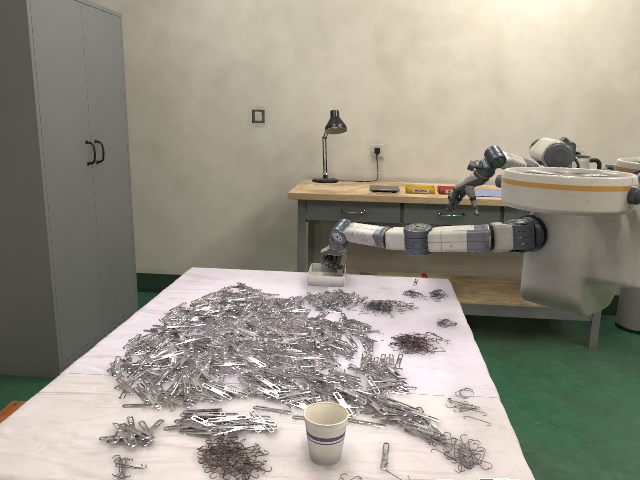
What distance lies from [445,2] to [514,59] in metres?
0.55

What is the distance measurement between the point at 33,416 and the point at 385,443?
633 mm

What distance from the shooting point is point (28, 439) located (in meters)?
0.94

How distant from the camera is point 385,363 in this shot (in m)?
1.25

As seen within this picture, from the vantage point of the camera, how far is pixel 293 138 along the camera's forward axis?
3.67 meters

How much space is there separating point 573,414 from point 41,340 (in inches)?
96.68

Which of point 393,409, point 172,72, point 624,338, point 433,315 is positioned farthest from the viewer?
point 172,72

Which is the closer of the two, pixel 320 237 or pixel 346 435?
pixel 346 435

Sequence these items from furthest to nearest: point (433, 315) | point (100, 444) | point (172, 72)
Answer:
point (172, 72) → point (433, 315) → point (100, 444)

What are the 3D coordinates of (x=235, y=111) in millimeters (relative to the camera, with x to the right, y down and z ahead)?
(-554, -842, 3676)

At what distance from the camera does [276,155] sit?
12.173 feet

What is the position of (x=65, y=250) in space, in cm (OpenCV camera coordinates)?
(-122.1, 5.0, 269.1)

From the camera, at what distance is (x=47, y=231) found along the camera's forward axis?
2537mm

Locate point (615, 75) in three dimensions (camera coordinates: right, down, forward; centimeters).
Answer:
(178.8, -99.6, 339.4)

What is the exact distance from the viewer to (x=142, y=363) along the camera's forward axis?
1199mm

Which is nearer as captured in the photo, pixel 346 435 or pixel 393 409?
pixel 346 435

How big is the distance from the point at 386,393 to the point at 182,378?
0.41 metres

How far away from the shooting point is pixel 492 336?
3.31 m

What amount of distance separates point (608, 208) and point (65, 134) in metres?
2.38

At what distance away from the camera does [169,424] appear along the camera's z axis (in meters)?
1.00

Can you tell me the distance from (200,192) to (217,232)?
29.6 centimetres

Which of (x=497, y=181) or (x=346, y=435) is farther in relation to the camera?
(x=497, y=181)

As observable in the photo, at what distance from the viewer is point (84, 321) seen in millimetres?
2896
